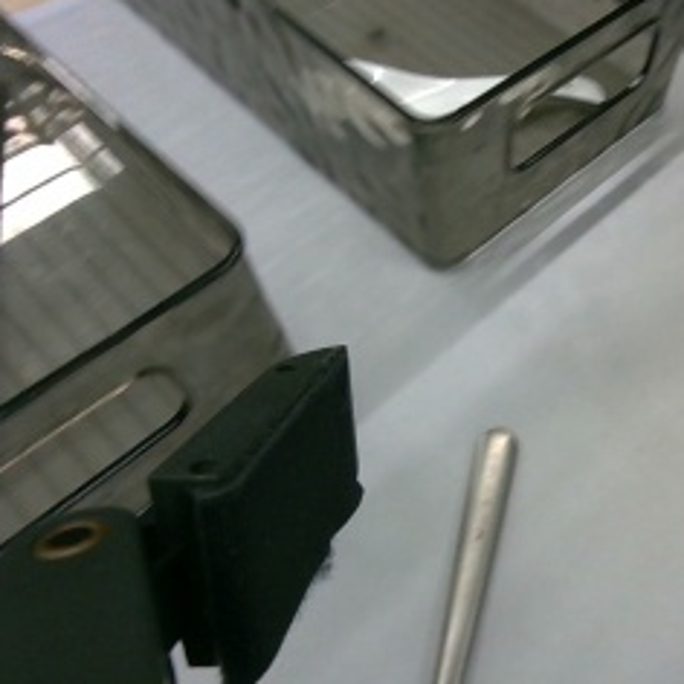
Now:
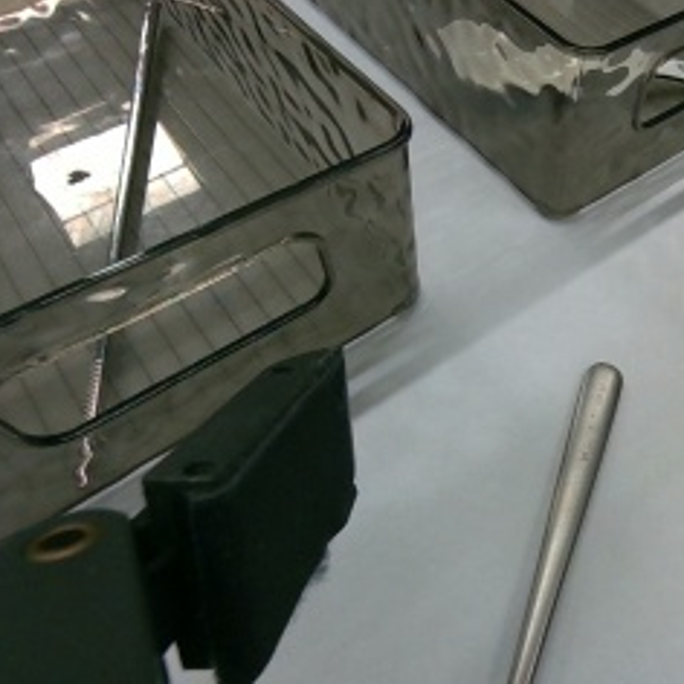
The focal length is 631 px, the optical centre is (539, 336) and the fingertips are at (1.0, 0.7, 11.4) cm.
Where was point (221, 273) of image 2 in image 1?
[68, 422]
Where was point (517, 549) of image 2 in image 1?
[417, 641]
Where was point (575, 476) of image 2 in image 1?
[470, 559]
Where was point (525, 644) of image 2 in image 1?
out of view
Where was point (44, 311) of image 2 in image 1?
out of view
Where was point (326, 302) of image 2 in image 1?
[189, 418]
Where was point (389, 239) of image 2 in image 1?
[245, 345]
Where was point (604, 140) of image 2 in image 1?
[476, 189]
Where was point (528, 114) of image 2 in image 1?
[393, 172]
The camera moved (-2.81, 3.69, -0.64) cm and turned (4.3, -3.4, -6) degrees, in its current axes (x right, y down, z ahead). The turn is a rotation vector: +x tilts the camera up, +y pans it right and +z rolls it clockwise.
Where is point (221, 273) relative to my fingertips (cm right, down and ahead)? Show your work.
In image 1: (68, 422)
Lens distortion: small
Without the rotation = (68, 422) rotated by (-4.3, 3.4, 6) degrees = (111, 420)
Shift in y = 420 − 273 = 147 px
Pixels from centre = 420 − 336 = 84 px
Depth = (focal length × move down − pixels from centre × move ahead) / shift = (631 × 3.69 − 84 × (-0.64)) / 147 = (2328.39 − (-53.76)) / 147 = 2382.15 / 147 = 16.2 cm
Right of the camera = (x − centre x) × depth / focal length = (221 − 539) × 16.2 / 631 = -8.2 cm
Down from the camera = (y − centre y) × depth / focal length = (273 − 336) × 16.2 / 631 = -1.6 cm
From the fingertips = (right, down, depth) − fingertips = (-8.2, -1.6, 16.2) − (1.0, 0.7, 11.4) = (-9.2, -2.3, 4.8) cm
Would the fingertips close on that exact spot? no
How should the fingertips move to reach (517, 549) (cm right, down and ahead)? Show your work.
In image 1: (417, 641)
Lens distortion: small
Without the rotation = (417, 641) rotated by (-4.3, 3.4, 6) degrees = (417, 685)
Shift in y = 685 − 549 = 136 px
Pixels from centre = 685 − 336 = 349 px
Depth = (focal length × move down − pixels from centre × move ahead) / shift = (631 × 3.69 − 349 × (-0.64)) / 136 = (2328.39 − (-223.36)) / 136 = 2551.75 / 136 = 18.8 cm
Right of the camera = (x − centre x) × depth / focal length = (517 − 539) × 18.8 / 631 = -0.7 cm
Down from the camera = (y − centre y) × depth / focal length = (549 − 336) × 18.8 / 631 = 6.3 cm
From the fingertips = (right, down, depth) − fingertips = (-0.7, 6.3, 18.8) − (1.0, 0.7, 11.4) = (-1.7, 5.6, 7.4) cm
Would the fingertips close on that exact spot? no
